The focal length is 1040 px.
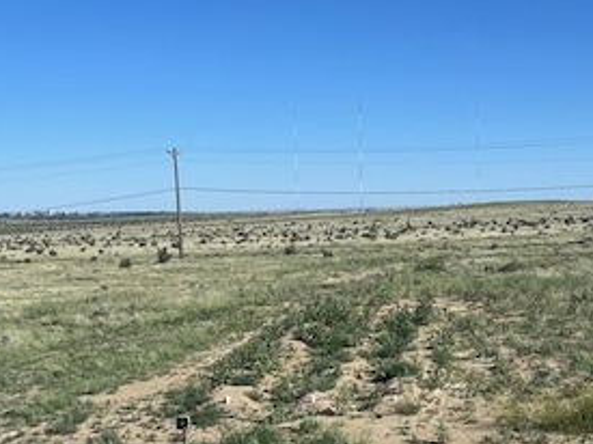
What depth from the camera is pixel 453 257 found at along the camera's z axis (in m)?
43.6

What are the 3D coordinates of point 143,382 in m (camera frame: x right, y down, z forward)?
(-2.66, 2.83, 18.38)

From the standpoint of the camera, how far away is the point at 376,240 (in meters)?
71.0

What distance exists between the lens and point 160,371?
19293 millimetres

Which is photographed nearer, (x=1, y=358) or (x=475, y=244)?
(x=1, y=358)

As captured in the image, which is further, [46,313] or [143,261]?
[143,261]

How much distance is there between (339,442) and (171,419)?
3252mm

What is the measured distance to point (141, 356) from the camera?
20994mm

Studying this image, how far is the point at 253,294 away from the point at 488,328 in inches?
457

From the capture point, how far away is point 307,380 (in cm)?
1788

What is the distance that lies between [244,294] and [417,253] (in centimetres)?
1946

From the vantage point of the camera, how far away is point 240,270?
147 feet

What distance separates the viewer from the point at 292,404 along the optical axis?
16.4 meters

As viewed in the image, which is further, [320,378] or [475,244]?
[475,244]

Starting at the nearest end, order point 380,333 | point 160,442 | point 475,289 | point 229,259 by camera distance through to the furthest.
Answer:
point 160,442, point 380,333, point 475,289, point 229,259

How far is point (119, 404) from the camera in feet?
54.7

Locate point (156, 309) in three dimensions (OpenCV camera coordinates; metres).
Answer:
(-3.94, 2.50, 29.89)

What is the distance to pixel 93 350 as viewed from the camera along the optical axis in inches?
898

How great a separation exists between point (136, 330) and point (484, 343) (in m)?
9.37

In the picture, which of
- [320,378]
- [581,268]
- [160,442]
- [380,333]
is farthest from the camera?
[581,268]

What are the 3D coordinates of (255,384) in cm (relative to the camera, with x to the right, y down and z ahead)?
(-69, 277, 1763)

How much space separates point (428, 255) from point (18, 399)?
32.1 metres

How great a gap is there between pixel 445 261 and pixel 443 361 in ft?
71.4
